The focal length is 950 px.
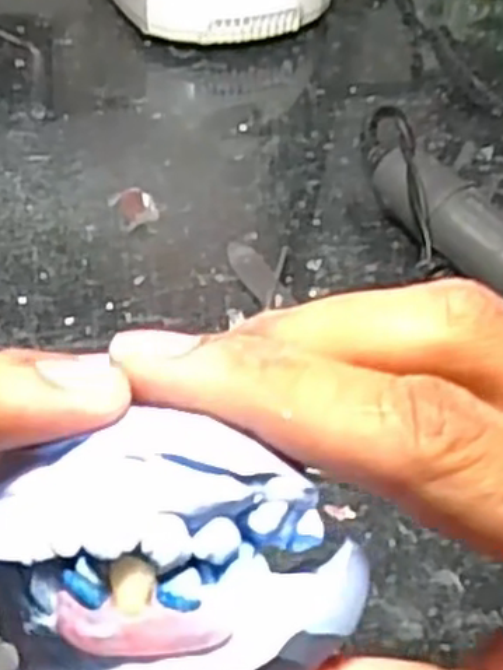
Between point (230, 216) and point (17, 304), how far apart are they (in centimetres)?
9.9

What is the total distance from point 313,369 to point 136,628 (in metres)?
0.046

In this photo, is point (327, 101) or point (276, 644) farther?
point (327, 101)

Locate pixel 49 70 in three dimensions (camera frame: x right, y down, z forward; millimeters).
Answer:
(-98, -127, 467)

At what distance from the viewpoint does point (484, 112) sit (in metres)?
0.465

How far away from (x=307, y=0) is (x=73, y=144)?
14.5cm

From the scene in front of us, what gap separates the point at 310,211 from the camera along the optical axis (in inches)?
16.20

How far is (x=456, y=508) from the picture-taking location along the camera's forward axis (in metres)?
0.137

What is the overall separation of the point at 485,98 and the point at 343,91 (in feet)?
0.219

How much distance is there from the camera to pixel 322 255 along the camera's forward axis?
0.394 meters

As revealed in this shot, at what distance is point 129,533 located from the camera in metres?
0.129

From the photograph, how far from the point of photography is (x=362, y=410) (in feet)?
0.452

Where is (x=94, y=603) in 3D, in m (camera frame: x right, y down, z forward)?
(-0.022, 0.038, 0.130)

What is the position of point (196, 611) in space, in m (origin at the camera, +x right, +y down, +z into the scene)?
(-0.008, 0.040, 0.133)

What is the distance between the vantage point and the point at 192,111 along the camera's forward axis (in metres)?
0.453

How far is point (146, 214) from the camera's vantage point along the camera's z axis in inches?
15.56

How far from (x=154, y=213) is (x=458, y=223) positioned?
0.399ft

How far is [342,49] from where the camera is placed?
501 millimetres
